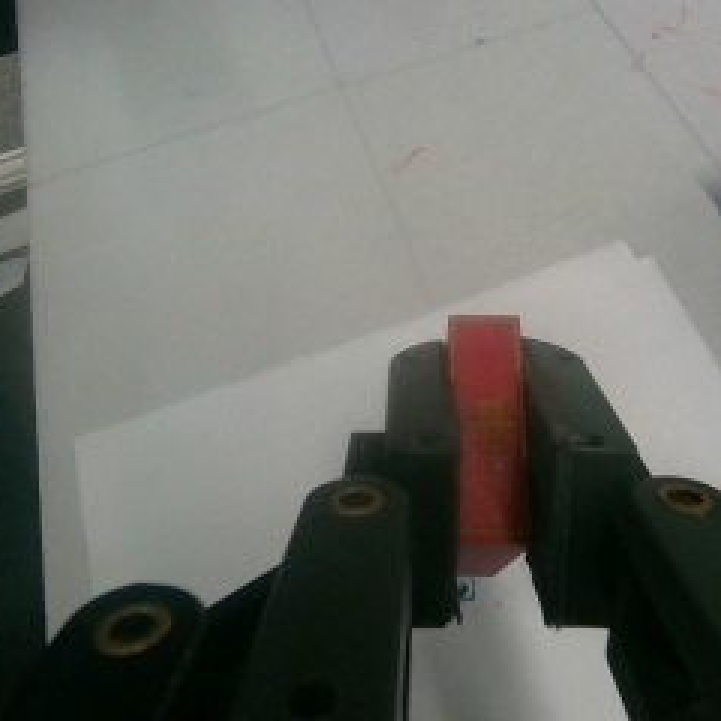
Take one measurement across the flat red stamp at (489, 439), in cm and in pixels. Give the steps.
True size: about 3.9 cm
Edges: (483, 318), (496, 570)
Size in pixels = sqrt((496 - 483)^2 + (570 - 318)^2) = 252 px
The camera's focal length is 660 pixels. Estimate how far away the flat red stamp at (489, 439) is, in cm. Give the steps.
Distance from the camera = focal length * true size / size in pixels = 660 * 3.9 / 252 = 10.2 cm
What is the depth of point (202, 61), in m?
0.228
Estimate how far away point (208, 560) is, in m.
0.147
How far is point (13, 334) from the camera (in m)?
0.257
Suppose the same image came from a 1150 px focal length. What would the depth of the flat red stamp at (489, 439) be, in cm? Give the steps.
Distance from the camera = focal length * true size / size in pixels = 1150 * 3.9 / 252 = 17.8 cm
